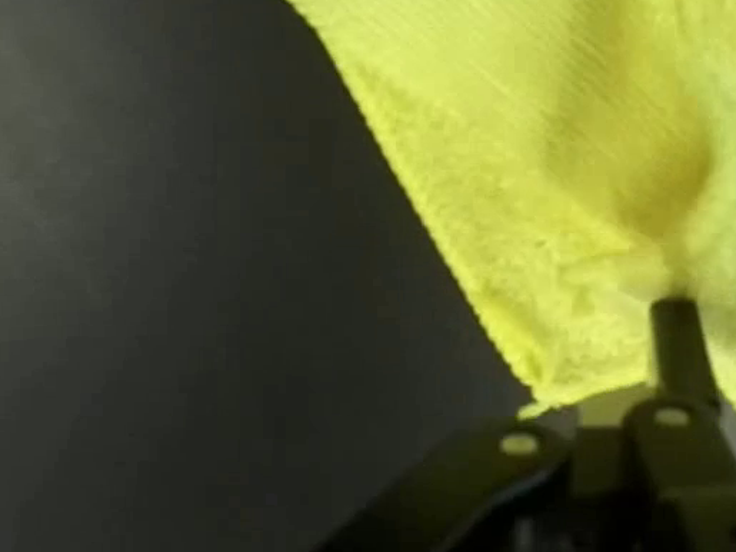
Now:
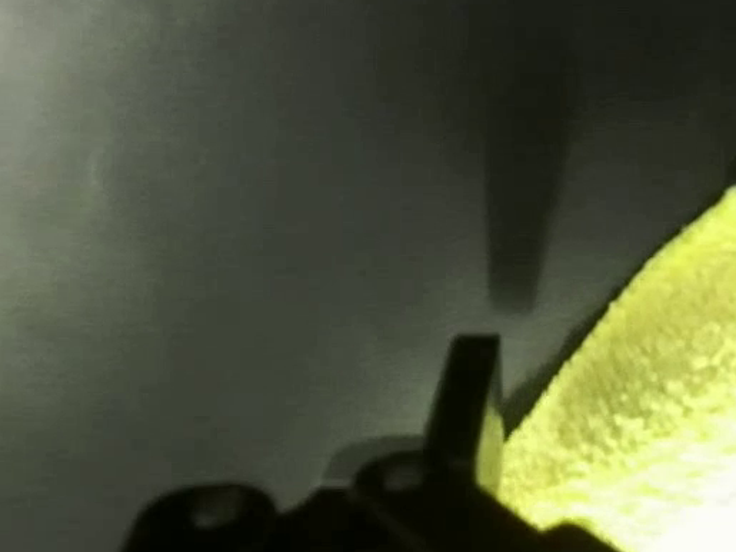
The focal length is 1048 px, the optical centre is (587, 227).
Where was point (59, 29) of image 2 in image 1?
out of view
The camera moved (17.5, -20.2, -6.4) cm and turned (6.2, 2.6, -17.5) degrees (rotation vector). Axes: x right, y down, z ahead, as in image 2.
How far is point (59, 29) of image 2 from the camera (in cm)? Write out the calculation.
Same point in image 1: out of view, so can't triangulate
Estimated depth ~ 16.3 cm
